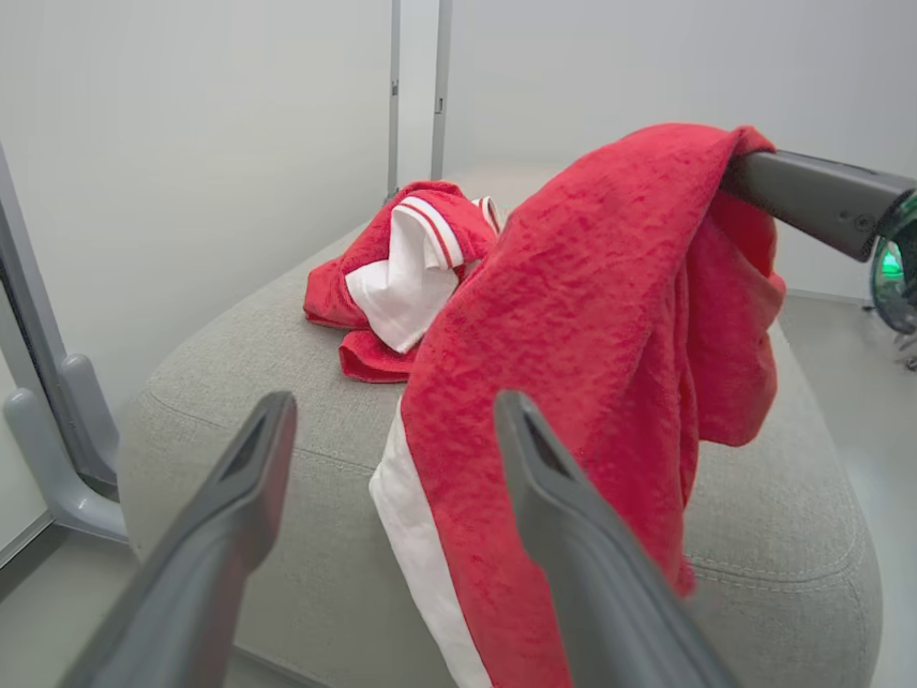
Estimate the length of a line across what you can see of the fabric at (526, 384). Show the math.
Physical size ~ 12.2 cm
Edges: (423, 340), (696, 459)
Apparent size = sqrt((696 - 423)**2 + (459 - 340)**2) = 298 px
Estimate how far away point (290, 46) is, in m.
0.917
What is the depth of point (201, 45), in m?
0.719
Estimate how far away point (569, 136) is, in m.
1.211
